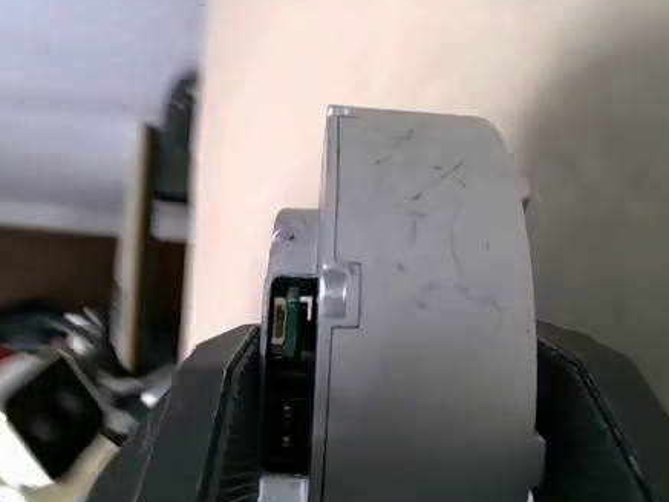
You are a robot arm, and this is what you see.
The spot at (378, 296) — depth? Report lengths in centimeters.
Its depth is about 7.6cm.

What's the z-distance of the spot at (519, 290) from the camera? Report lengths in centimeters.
About 7.7cm from the camera.

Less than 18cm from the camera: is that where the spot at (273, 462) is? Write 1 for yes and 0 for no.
1

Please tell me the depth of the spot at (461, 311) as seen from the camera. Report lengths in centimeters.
Depth: 7.6cm.

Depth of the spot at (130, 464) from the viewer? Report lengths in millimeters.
66mm.

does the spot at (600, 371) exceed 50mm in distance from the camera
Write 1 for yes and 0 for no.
1

